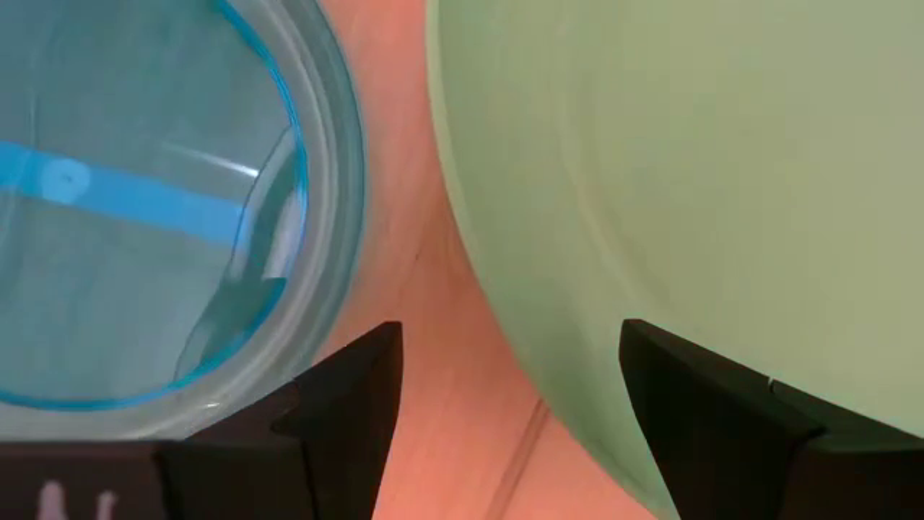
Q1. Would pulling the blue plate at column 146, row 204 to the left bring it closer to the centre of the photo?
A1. No

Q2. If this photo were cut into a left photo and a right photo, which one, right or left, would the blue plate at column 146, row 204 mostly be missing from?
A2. Right

